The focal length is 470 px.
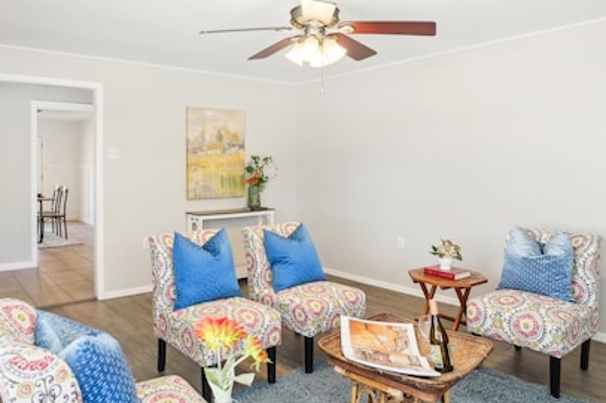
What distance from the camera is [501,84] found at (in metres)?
4.29

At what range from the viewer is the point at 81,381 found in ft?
4.35

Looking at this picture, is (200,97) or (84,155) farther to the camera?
(84,155)

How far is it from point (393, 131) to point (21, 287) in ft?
14.6

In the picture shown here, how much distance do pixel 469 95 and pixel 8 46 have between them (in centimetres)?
430

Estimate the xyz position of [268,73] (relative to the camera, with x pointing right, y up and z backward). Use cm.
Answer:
(-43, 156, -555)

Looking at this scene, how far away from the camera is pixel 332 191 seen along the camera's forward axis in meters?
5.82

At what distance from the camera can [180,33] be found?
372 cm

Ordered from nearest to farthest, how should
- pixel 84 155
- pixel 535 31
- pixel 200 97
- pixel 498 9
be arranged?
pixel 498 9 → pixel 535 31 → pixel 200 97 → pixel 84 155

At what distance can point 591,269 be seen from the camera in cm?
337

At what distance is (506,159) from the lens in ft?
14.2

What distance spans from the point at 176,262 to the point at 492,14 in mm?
2841

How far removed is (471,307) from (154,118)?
3567 mm

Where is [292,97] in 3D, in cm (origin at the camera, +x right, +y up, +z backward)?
(-16, 141, -620)

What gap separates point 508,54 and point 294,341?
3060mm

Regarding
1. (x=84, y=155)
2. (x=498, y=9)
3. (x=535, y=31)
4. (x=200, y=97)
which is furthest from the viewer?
(x=84, y=155)

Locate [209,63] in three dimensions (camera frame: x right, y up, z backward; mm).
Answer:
(-1018, 1497, -4860)

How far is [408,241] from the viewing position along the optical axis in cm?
505

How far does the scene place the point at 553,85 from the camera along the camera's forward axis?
398cm

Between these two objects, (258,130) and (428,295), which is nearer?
(428,295)

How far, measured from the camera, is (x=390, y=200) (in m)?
5.19

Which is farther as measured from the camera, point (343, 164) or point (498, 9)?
point (343, 164)

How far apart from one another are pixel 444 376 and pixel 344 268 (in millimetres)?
3636
